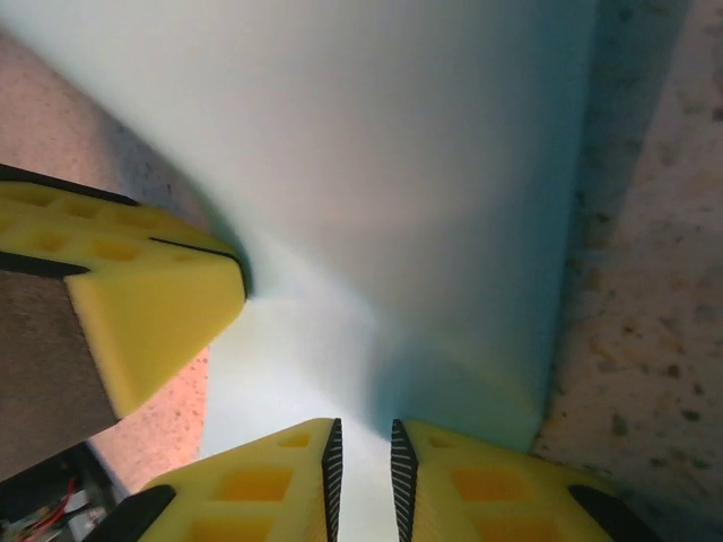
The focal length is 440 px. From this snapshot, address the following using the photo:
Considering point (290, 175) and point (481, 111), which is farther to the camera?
point (290, 175)

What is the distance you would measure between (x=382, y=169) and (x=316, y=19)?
0.029 metres

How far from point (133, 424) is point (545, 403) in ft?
0.835

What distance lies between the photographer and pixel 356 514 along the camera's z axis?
115 millimetres

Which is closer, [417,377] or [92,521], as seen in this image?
[417,377]

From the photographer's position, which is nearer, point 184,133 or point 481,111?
point 481,111

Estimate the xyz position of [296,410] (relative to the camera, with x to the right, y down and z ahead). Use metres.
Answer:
(-0.018, 0.036, 0.119)

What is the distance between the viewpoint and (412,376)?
85mm

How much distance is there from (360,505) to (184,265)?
0.241 ft

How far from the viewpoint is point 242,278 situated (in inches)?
4.42

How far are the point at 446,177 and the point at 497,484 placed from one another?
48 mm

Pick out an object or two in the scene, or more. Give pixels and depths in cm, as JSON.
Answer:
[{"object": "lifted paper", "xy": [395, 158], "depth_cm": 7.3}]

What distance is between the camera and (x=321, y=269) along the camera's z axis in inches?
3.70

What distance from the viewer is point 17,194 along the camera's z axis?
10.4cm

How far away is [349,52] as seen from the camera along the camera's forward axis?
0.073m

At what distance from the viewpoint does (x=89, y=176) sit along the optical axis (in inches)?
7.15

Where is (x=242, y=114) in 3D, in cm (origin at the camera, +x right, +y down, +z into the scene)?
(-2.7, -3.6, 9.9)

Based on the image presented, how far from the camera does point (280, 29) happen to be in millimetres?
83
